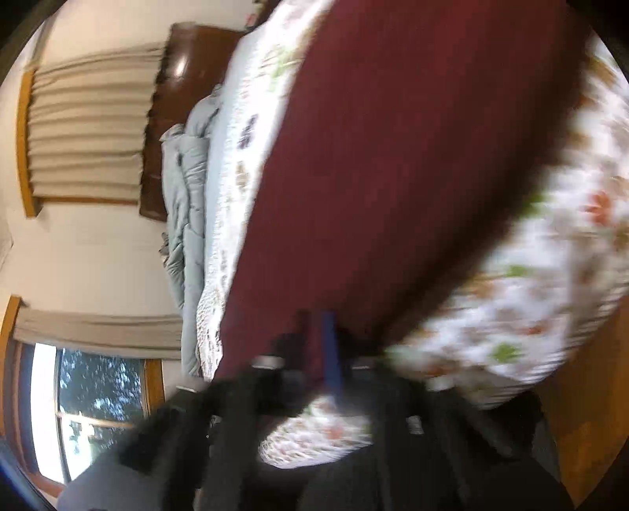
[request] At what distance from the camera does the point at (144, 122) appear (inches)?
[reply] 53.0 in
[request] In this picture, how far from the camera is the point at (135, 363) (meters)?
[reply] 1.587 m
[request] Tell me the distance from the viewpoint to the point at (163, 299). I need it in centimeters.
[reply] 208.9 cm
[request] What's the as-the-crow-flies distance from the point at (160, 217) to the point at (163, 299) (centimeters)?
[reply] 84.4 cm
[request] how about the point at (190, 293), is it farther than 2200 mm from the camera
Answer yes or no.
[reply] No
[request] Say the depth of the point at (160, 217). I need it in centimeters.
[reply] 210.6 cm
